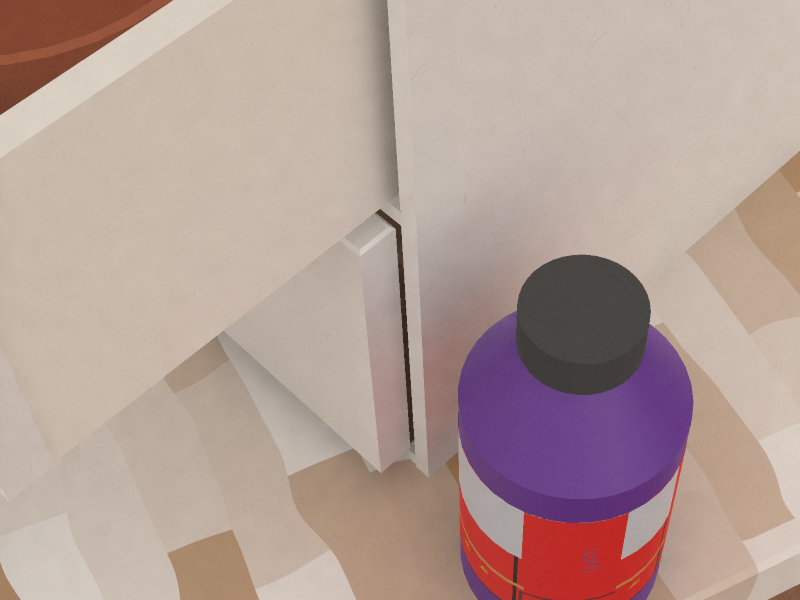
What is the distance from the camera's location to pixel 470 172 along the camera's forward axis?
0.371m

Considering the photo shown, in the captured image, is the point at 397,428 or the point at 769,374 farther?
the point at 769,374

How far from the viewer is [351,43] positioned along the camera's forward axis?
0.322 metres

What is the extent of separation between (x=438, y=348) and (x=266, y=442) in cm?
8.4

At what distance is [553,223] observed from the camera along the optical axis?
0.424 m

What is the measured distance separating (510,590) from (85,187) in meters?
0.186

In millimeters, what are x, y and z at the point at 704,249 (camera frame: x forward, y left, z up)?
(513, -100, 17)

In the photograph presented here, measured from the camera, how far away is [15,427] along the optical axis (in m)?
0.314

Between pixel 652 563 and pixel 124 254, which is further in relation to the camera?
pixel 652 563

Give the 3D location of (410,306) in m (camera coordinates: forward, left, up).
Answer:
(0.400, -0.003, -0.002)

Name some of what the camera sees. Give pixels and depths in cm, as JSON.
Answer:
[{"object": "bottle", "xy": [570, 440], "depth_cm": 36.2}]

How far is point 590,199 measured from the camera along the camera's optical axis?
432mm

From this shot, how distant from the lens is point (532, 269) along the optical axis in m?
0.432

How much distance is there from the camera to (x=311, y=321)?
1.401 feet

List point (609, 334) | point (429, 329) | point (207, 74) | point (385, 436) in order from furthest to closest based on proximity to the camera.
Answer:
point (385, 436) → point (429, 329) → point (609, 334) → point (207, 74)

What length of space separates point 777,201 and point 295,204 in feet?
0.766

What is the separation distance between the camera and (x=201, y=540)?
46.0cm
